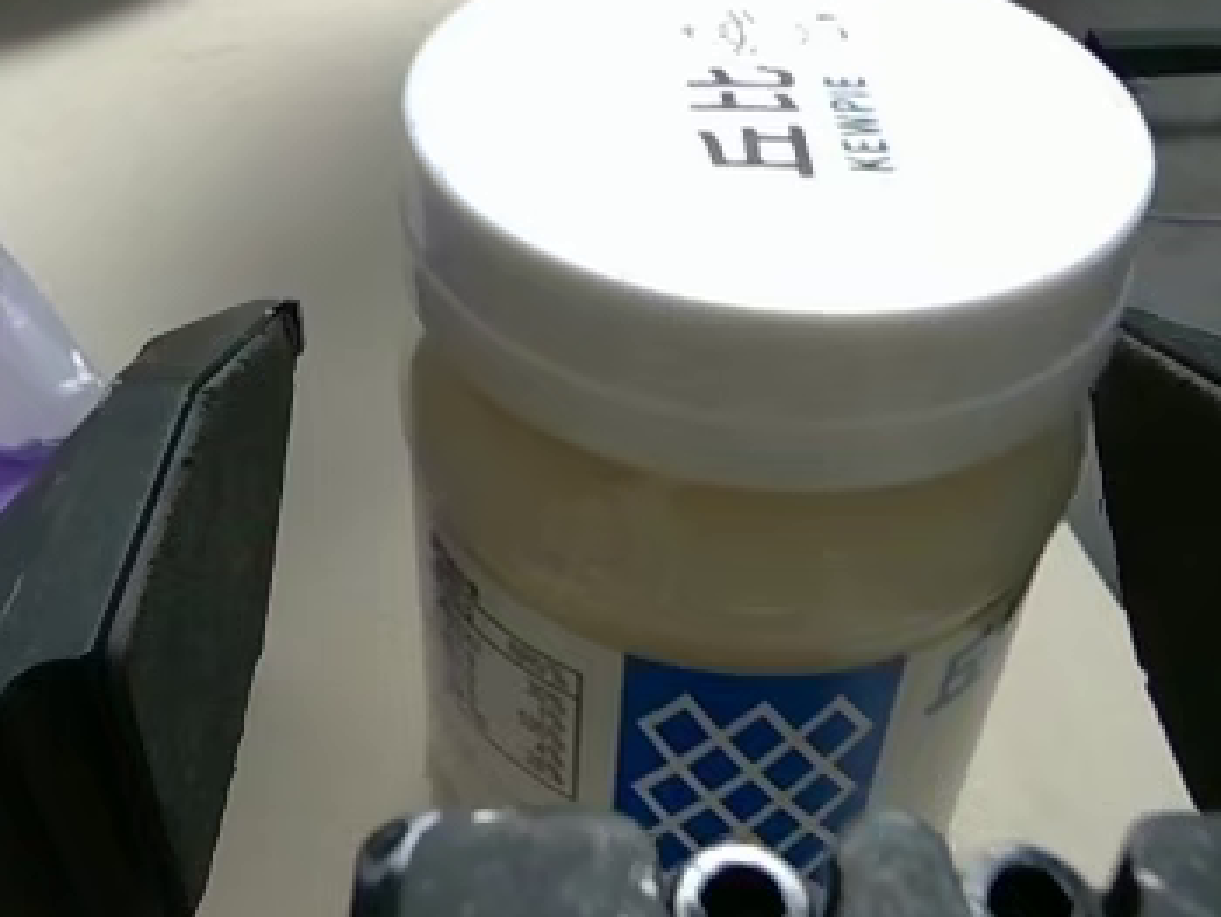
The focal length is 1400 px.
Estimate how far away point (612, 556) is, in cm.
9.2
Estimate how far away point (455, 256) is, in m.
0.087
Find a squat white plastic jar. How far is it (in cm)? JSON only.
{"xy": [776, 221], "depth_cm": 8.5}
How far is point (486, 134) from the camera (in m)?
0.091
